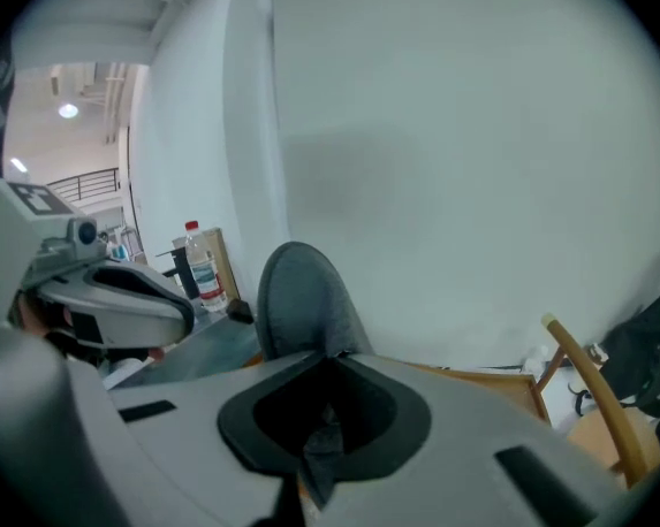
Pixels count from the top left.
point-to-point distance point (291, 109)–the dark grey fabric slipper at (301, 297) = 58.8 cm
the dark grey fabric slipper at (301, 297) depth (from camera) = 13.8 cm
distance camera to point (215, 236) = 44.7 cm
